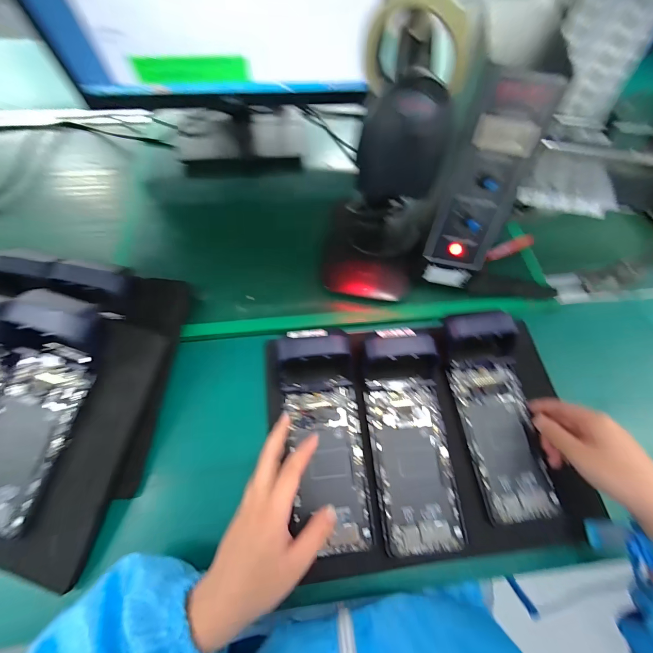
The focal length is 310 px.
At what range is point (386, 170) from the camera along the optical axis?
0.241m

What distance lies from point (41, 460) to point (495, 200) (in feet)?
1.706

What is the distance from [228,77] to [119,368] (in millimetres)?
427

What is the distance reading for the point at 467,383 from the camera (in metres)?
0.359

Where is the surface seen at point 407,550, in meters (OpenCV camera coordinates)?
(0.077, 0.213, 0.292)

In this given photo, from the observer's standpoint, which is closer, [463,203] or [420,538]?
[420,538]

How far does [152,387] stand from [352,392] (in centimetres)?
21.6

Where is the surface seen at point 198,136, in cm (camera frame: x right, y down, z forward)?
(-22.1, -32.9, 53.4)

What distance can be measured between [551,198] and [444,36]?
0.181m

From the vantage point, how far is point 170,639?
21.1 centimetres

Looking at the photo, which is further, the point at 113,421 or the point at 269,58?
the point at 269,58

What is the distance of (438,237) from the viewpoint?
1.166 feet

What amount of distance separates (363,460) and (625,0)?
0.500 metres

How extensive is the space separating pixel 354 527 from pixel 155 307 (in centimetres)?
33.4

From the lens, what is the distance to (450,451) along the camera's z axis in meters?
0.333

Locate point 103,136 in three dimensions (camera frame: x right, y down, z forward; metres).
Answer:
(-0.427, -0.364, 0.592)

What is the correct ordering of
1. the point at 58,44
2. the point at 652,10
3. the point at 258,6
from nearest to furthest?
the point at 652,10 < the point at 58,44 < the point at 258,6

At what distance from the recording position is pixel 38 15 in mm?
360

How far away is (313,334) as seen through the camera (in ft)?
1.129

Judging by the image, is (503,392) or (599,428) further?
(503,392)

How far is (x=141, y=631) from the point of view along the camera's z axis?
0.683 feet

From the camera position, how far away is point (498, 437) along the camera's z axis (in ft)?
1.106

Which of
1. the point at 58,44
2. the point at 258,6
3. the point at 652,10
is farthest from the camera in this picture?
the point at 258,6
